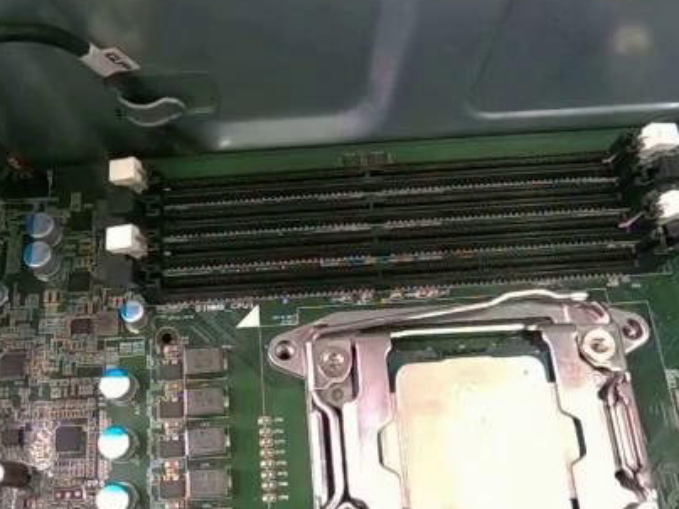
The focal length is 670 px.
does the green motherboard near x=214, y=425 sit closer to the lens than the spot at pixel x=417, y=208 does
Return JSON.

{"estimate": true}

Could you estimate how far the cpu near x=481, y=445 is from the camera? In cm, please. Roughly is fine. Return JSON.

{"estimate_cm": 17}

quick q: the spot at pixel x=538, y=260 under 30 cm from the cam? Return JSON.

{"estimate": true}

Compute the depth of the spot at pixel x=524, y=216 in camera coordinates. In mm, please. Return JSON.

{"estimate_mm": 198}

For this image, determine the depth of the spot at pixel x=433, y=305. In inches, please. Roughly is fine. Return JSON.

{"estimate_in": 7}

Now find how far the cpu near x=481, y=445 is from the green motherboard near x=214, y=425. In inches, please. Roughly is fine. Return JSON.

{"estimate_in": 3}

